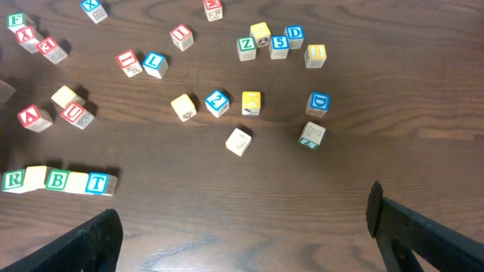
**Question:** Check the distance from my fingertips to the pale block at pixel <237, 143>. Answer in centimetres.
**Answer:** 29.3

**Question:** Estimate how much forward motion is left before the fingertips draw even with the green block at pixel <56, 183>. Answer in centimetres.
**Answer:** 22.7

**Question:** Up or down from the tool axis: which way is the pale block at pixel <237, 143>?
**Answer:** down

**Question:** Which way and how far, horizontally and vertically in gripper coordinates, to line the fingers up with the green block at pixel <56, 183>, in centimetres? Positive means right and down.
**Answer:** [-27.6, 14.7]

